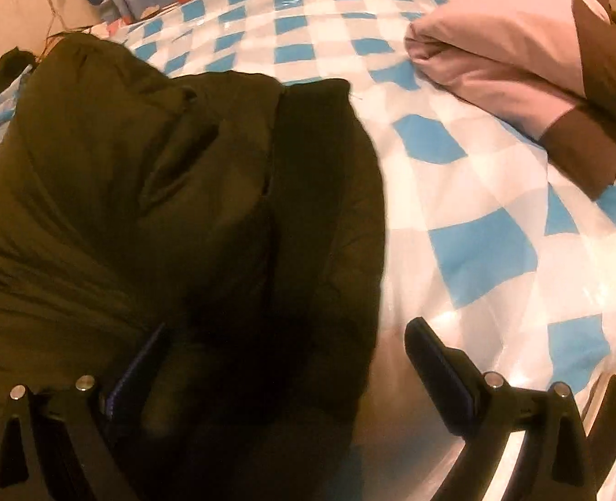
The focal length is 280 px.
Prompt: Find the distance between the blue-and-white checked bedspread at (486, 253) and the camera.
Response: 5.2 inches

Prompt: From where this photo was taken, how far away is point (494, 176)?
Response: 6.3 inches

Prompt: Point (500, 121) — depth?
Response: 7.5 inches

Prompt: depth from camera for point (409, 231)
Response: 6.0 inches

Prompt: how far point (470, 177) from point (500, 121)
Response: 3.7 inches

